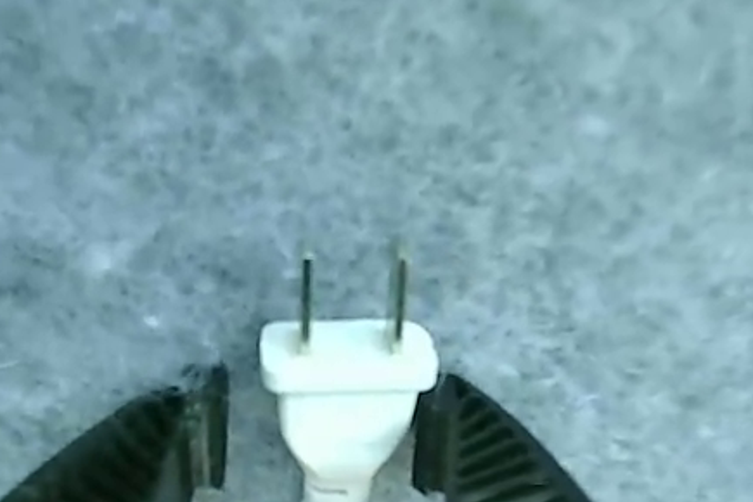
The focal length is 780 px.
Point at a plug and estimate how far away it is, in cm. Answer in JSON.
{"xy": [348, 378], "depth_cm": 10.3}
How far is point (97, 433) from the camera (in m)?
0.10
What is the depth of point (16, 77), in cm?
10.0
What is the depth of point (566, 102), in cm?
10.6
